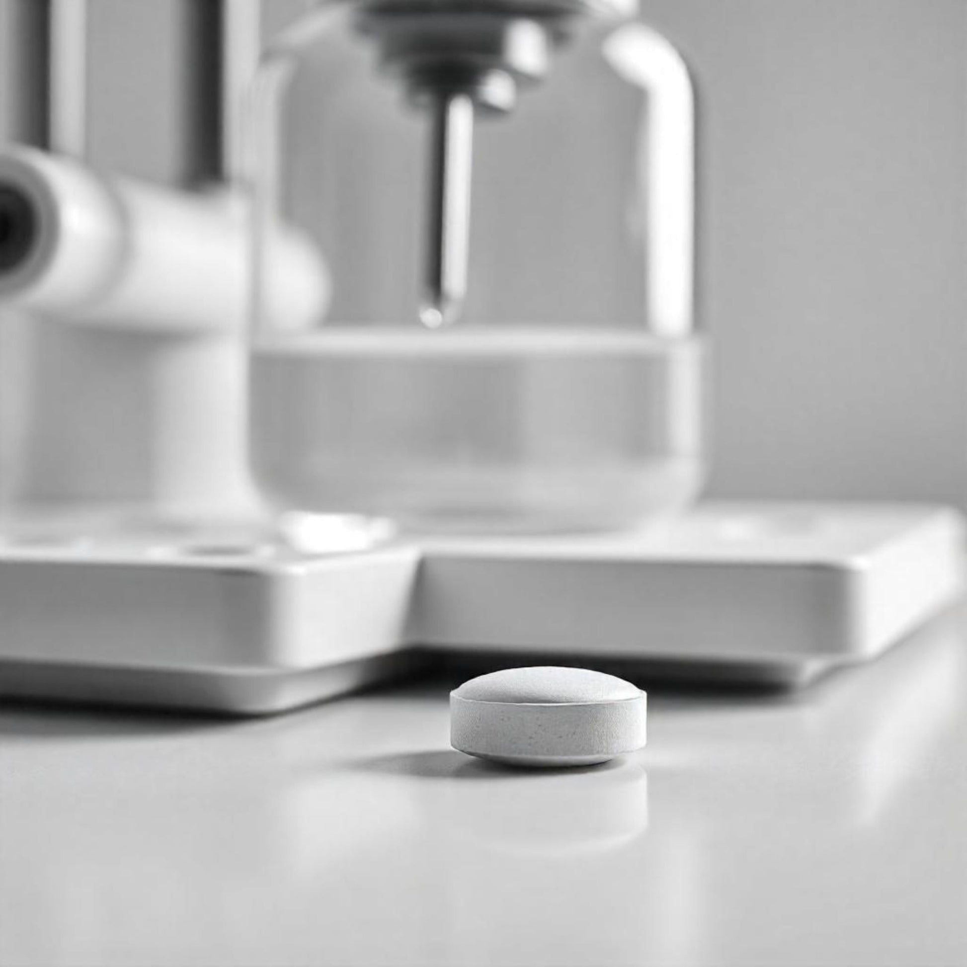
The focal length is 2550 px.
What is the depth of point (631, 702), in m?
0.145
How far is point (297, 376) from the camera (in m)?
0.212
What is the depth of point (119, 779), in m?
0.142
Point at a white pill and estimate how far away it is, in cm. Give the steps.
Position in the image: (546, 716)
Edges: (449, 716), (645, 716)
Apparent size = 645 − 449 = 196 px
True size ≈ 1.1 cm
Distance = focal length × true size ÷ apparent size = 2550 × 1.1 ÷ 196 = 14.3 cm
